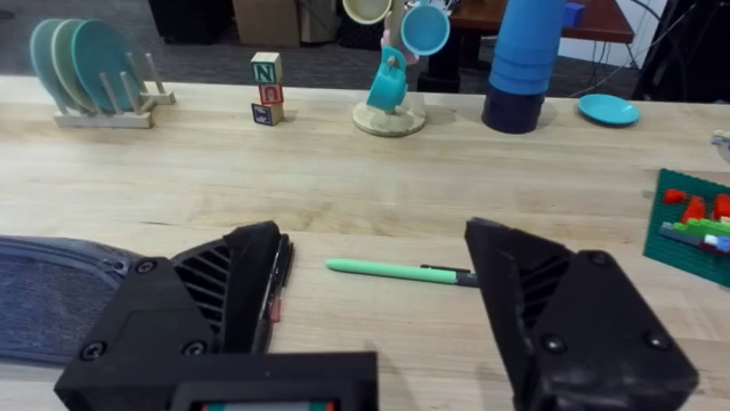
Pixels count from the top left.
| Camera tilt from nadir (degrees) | 49 |
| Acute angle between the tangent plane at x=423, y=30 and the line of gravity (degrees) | 6 |
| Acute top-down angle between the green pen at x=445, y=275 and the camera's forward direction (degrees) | 82 |
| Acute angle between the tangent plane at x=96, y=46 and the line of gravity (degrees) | 12 |
